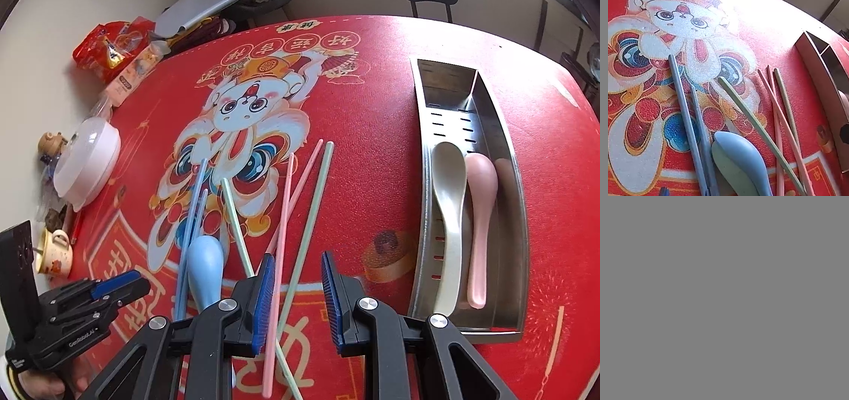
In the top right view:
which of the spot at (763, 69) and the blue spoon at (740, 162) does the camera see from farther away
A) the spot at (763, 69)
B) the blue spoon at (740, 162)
A)

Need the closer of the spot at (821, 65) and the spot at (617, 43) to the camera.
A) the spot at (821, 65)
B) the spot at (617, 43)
B)

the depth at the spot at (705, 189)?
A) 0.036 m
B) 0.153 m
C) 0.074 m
B)

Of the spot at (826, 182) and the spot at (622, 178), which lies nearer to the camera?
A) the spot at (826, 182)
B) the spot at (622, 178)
B)

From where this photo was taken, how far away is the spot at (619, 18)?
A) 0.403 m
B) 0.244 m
B)

